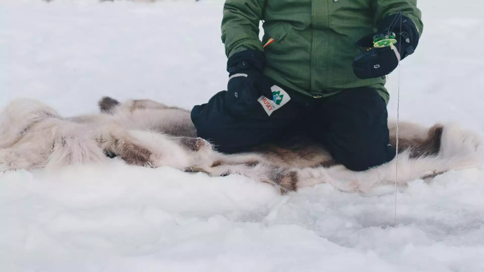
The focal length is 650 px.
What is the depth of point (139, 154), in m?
2.177
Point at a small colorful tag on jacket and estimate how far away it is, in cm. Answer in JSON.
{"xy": [275, 100], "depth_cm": 246.8}
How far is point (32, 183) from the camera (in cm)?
205.3
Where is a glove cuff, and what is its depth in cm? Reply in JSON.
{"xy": [246, 61], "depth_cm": 245.2}
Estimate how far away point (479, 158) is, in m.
2.271
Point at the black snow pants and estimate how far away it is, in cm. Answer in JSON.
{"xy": [306, 114], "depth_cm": 254.2}
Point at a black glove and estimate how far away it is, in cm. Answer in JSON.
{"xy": [386, 54], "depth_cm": 219.5}
